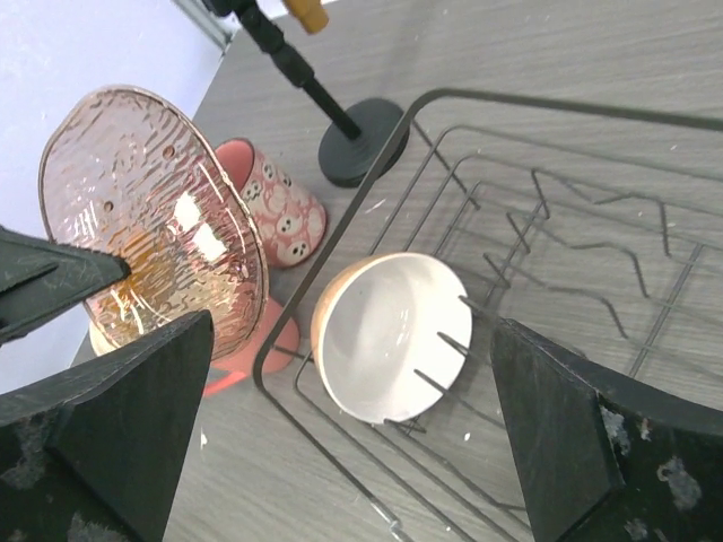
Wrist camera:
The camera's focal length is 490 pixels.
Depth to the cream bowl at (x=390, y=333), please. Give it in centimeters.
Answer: 36.7
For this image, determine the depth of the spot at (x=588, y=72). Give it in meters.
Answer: 0.425
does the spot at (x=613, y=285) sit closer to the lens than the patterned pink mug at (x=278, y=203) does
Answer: yep
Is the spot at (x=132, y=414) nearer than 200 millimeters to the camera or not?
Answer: yep
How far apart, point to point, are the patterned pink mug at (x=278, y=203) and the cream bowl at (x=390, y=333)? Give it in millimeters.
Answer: 174
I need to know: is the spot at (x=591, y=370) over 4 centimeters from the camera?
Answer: yep
